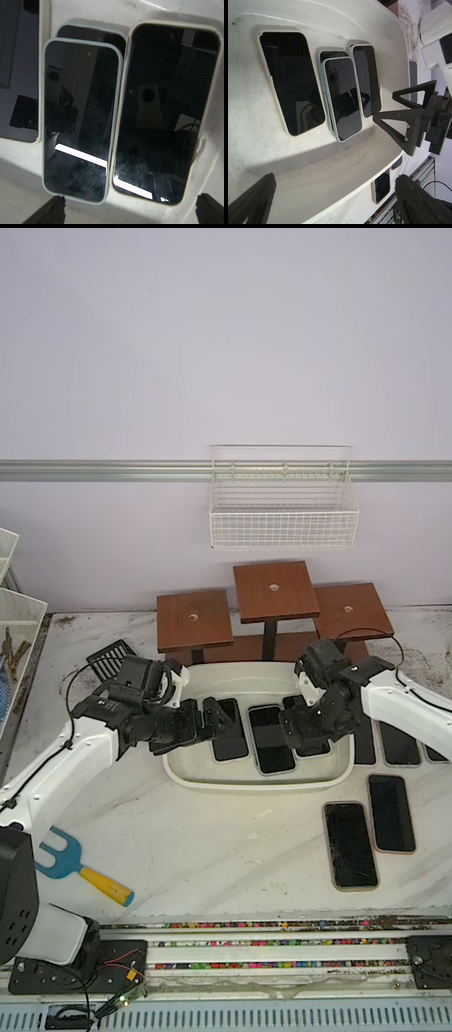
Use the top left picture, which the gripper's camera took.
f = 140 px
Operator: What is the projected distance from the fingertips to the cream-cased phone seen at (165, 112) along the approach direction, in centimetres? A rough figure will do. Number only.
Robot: 6
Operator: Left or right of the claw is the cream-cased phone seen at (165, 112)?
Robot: right
